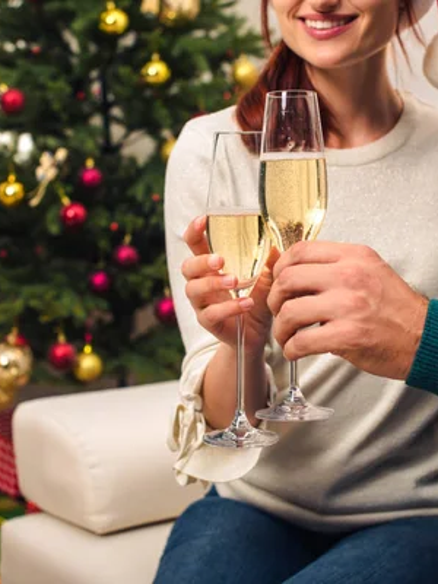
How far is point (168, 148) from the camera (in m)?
2.771
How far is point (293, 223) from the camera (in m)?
1.023
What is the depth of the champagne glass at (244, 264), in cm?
108.6
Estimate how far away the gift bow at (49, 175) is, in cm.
268.6
